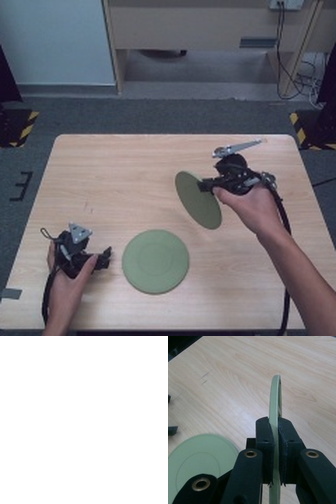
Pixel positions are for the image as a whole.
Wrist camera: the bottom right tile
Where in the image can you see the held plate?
[275, 406]

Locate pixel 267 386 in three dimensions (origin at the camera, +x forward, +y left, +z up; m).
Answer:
(0.343, -0.036, 0.075)

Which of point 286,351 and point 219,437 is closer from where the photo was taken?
point 219,437

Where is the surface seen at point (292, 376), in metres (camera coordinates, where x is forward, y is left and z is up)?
(0.341, -0.093, 0.098)

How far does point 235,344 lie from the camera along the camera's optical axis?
0.439 m

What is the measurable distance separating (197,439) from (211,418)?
0.054 m

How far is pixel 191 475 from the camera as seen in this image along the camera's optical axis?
271mm

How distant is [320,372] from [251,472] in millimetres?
334

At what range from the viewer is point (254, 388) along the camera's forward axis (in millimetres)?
348

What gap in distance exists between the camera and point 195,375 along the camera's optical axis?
1.348ft

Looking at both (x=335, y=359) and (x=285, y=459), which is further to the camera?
(x=335, y=359)

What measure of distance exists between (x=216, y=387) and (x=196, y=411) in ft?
0.246

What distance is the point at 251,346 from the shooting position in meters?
0.420

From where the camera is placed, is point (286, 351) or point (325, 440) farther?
point (286, 351)

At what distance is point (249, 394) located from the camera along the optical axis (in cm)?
34.3

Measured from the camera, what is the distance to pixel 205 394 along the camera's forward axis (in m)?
0.371

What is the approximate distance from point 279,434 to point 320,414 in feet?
0.738

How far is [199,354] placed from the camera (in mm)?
451
